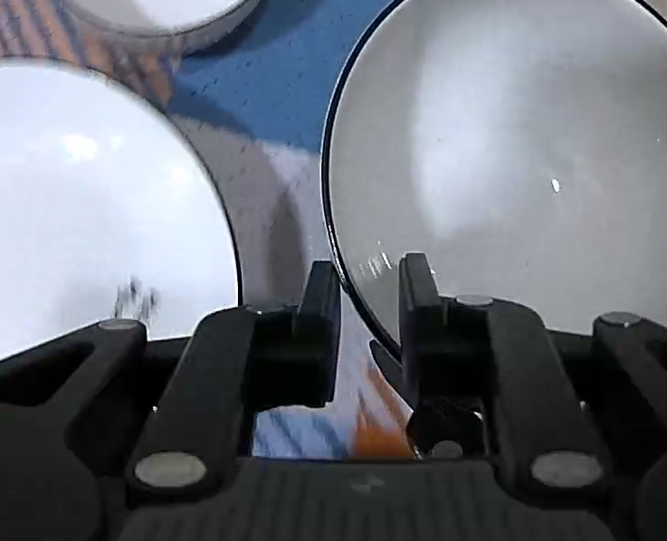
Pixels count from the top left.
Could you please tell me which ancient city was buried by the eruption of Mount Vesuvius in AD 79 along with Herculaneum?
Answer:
Pompeii was buried by that eruption along with Herculaneum.
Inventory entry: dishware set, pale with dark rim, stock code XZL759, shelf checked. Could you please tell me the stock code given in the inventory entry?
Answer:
The stock code is XZL759.
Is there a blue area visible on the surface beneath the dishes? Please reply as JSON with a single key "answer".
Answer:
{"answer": "yes"}
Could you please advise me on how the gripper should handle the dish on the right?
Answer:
Grip it gently by its rim and keep it level so that it doesn't slip or chip.
distance from camera to the white plate at 13,211 in millimeters? Just the number.
Answer:
285
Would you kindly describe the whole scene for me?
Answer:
A black two-fingered gripper reaches in from the bottom of the view towards pale, glossy round dishes with dark rims. They rest on a colourful surface patterned in blue, white and orange, and part of another round, pale object shows at the top left.
